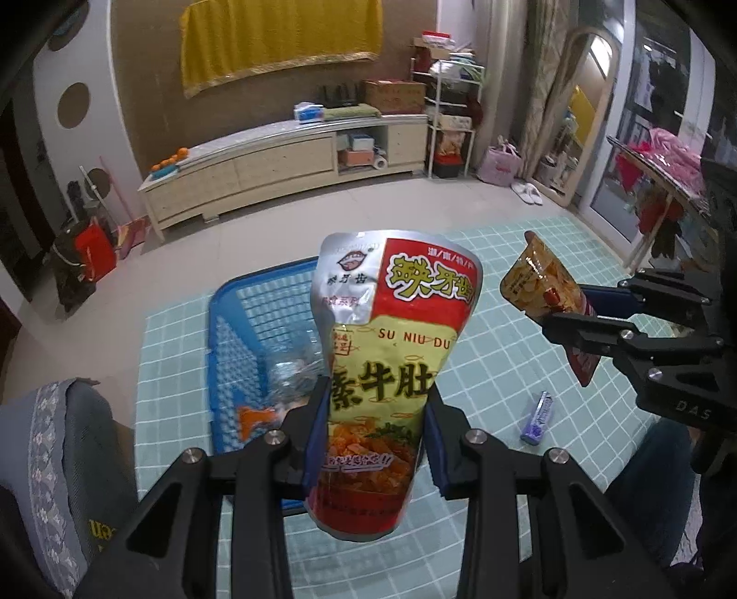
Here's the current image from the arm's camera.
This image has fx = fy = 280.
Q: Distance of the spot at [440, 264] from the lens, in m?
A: 0.106 meters
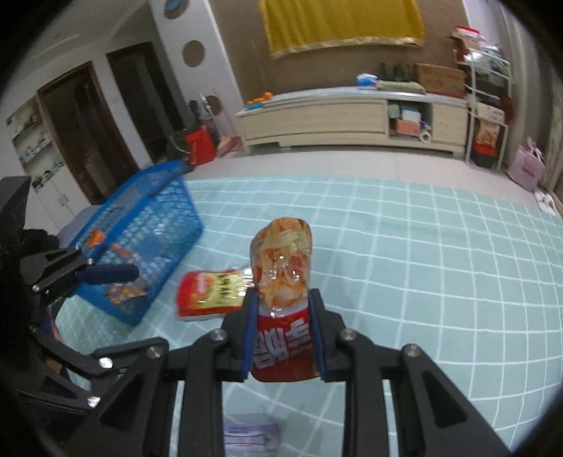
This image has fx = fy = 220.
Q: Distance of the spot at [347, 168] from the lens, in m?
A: 1.170 meters
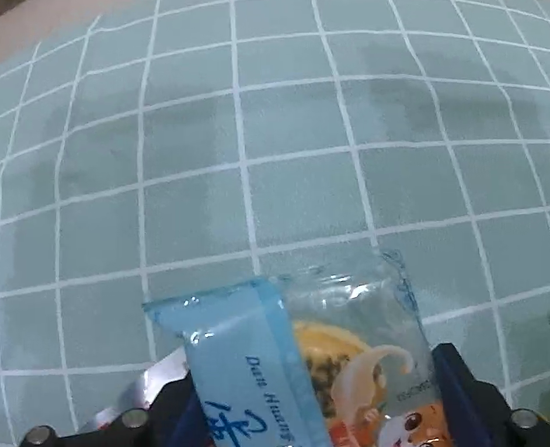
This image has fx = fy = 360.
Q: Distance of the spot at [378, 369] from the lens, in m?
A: 0.089 meters
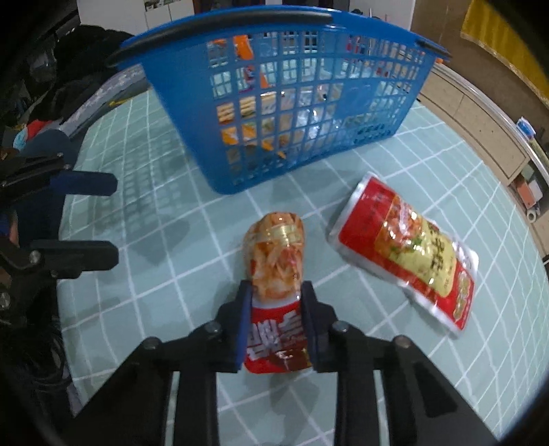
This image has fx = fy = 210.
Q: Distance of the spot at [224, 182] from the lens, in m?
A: 0.157 meters
